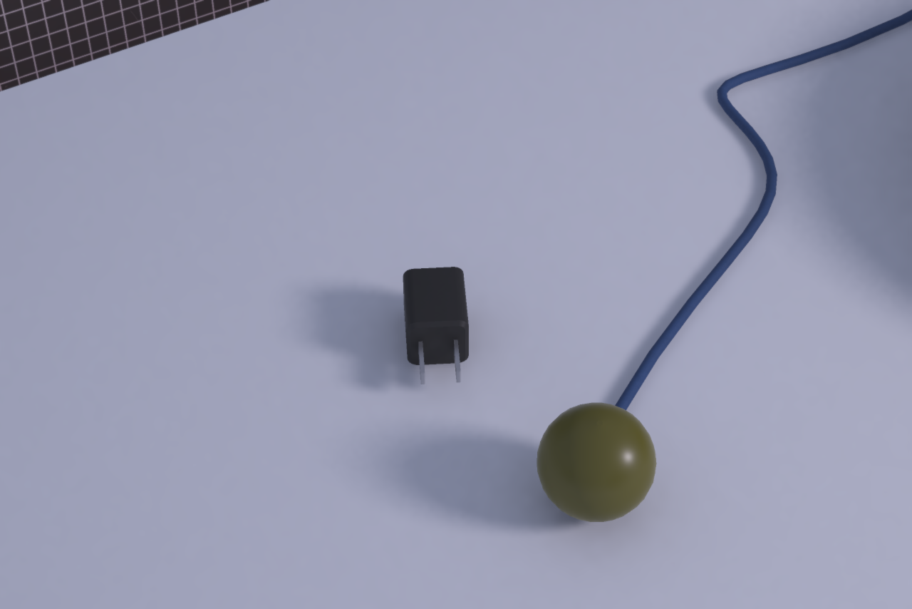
Tell me how far into the scene the ball at (596, 462) sits, measured from the camera. [inches]
Answer:
22.7in
Please report the distance between the lens and the point at (281, 240). [inches]
Answer:
27.6in
What is the distance between the camera and the point at (625, 415) (inches)?
Answer:
23.2in
How far does the camera sit from the charger at (436, 317) (inches)?
Answer:
25.2in
If I'm looking through this camera, how far away is the point at (744, 243) (inches)?
Answer:
27.3in
What is the depth value of the point at (281, 267) (inches)?
Answer:
27.1in
